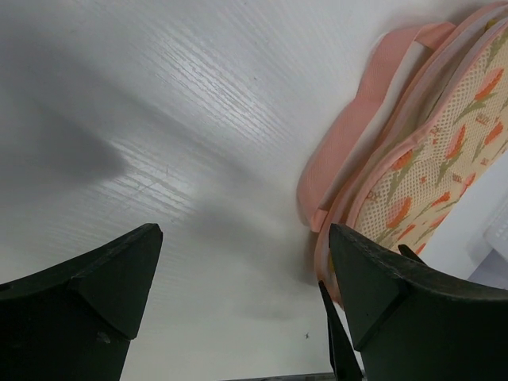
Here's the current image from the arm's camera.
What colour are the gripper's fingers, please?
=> Black.
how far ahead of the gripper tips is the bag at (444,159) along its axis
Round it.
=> For the fingertips to be even with the bag at (444,159), the arm must advance 10 centimetres.
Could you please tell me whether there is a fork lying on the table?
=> No, there is no fork in view.
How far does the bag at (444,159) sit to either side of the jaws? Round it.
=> The left-right offset of the bag at (444,159) with respect to the end effector is 16 centimetres to the right.
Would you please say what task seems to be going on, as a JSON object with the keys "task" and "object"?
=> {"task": "possibly picking up or handling an item with the gripper", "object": "pink-trimmed fabric bag or pouch with a floral pattern"}
